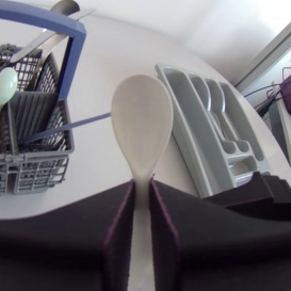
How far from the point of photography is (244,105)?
815 mm

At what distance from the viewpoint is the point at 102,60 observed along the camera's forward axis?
1.696 feet

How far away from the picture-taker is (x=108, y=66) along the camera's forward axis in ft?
1.683

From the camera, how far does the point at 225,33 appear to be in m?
0.911

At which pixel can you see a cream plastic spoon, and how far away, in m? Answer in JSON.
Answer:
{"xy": [141, 120], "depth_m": 0.100}

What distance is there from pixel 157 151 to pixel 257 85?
133.6cm

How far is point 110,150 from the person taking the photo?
0.399 m

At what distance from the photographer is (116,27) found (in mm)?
635

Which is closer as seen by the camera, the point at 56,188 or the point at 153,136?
the point at 153,136

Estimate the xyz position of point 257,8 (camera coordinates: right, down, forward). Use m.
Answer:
(0.483, -0.568, 0.829)

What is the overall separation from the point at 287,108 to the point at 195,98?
87.5 cm

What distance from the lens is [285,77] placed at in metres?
1.269

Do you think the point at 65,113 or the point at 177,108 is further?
the point at 177,108

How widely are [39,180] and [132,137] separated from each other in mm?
192

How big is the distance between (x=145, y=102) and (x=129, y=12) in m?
0.687

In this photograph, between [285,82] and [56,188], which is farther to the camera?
[285,82]

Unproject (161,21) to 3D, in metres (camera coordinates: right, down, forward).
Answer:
(0.056, -0.418, 0.744)

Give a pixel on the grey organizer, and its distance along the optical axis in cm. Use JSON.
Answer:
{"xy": [210, 125], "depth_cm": 50.8}

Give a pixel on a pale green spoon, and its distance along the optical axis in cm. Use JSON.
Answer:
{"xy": [4, 84], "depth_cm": 20.0}

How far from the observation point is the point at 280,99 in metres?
1.184
